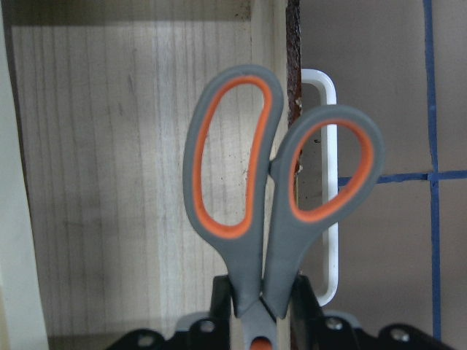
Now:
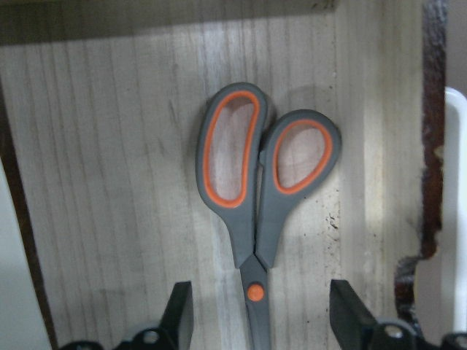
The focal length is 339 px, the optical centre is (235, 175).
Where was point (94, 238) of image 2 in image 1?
[62, 178]
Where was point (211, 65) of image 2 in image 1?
[161, 51]
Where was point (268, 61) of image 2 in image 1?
[203, 51]
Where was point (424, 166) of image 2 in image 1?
[289, 111]
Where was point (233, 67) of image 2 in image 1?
[177, 54]
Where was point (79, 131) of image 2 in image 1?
[57, 93]
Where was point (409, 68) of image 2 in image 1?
[282, 50]
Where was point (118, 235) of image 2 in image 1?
[82, 176]
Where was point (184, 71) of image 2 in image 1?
[141, 54]
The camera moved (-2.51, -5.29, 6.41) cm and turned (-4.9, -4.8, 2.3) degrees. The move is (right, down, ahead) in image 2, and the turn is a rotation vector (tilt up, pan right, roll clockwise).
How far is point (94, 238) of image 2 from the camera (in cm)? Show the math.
In image 1: (62, 178)
Lens distortion: small
Without the rotation = (62, 178) rotated by (4.9, 4.8, -2.3) degrees = (96, 156)
Shift in y = 156 − 238 = -82 px
Pixels from centre = 156 − 175 = -19 px
Depth = (focal length × move down − pixels from centre × move ahead) ÷ shift = (339 × (-5.29) − (-19) × 6.41) ÷ (-82) = (-1793.31 − (-121.79)) ÷ (-82) = -1671.52 ÷ (-82) = 20.4 cm
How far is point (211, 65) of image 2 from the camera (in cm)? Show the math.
In image 1: (161, 51)
Lens distortion: small
Without the rotation = (161, 51) rotated by (4.9, 4.8, -2.3) degrees = (183, 22)
Shift in y = 22 − 65 = -43 px
Pixels from centre = 22 − 175 = -153 px
Depth = (focal length × move down − pixels from centre × move ahead) ÷ shift = (339 × (-5.29) − (-153) × 6.41) ÷ (-43) = (-1793.31 − (-980.73)) ÷ (-43) = -812.58 ÷ (-43) = 18.9 cm
